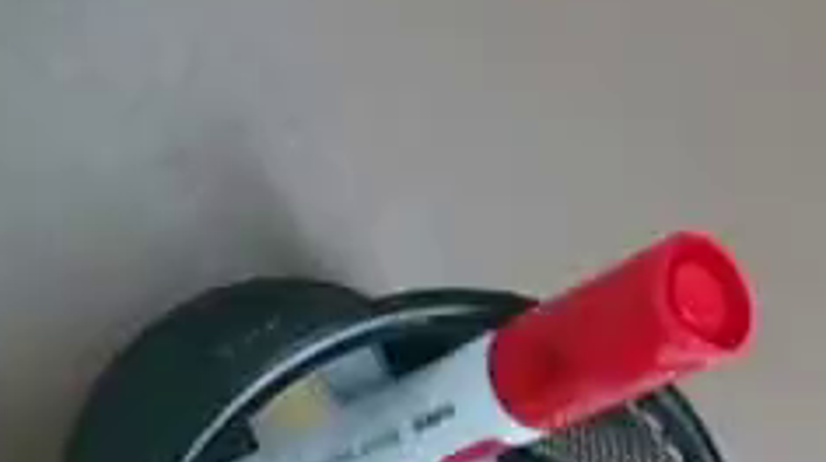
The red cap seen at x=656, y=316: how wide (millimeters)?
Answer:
about 14 millimeters
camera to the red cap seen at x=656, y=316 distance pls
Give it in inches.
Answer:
about 5.5 inches
